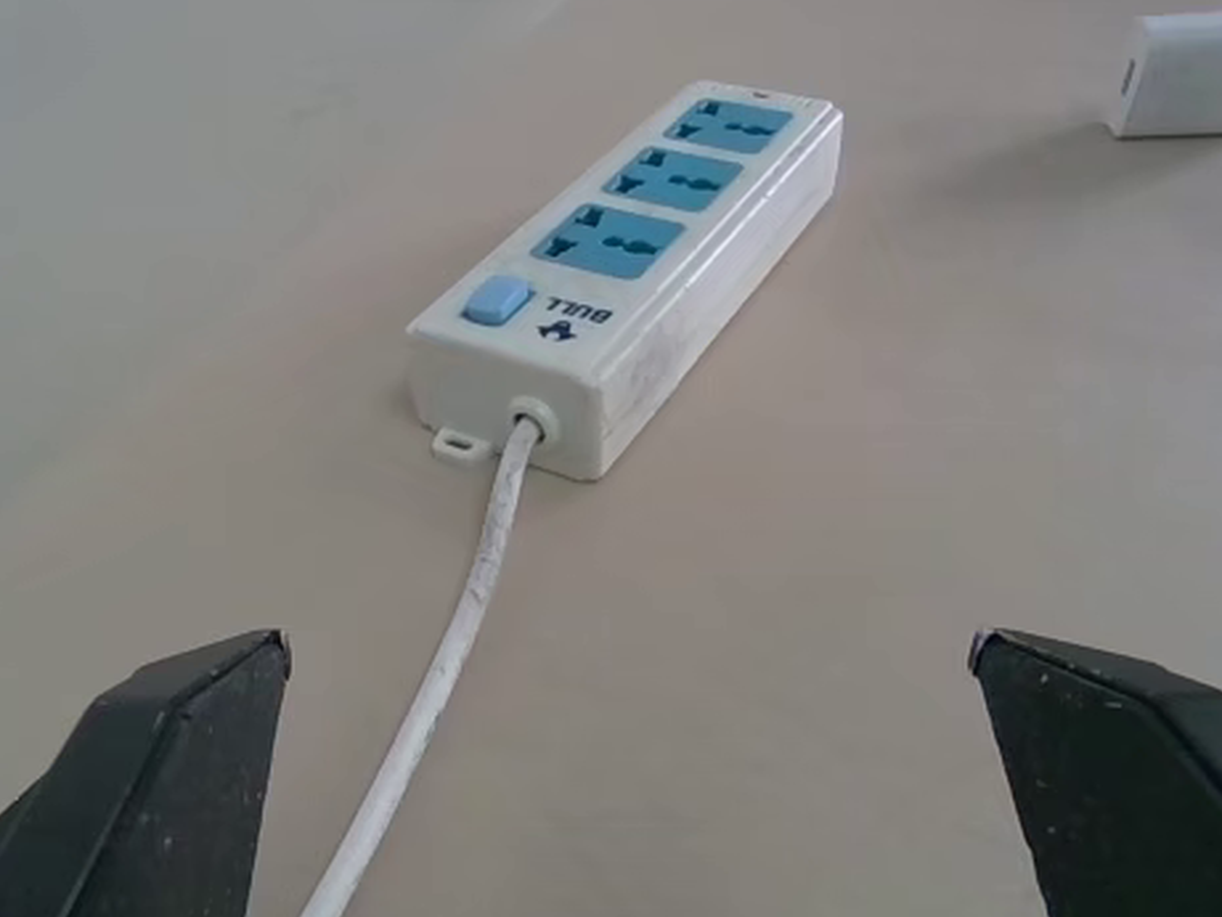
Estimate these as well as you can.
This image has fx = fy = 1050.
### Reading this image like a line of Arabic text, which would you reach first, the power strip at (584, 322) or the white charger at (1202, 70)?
the white charger

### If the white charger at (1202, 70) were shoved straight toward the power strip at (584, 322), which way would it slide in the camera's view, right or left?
left

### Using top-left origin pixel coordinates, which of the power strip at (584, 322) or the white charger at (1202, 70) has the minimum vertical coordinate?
the white charger

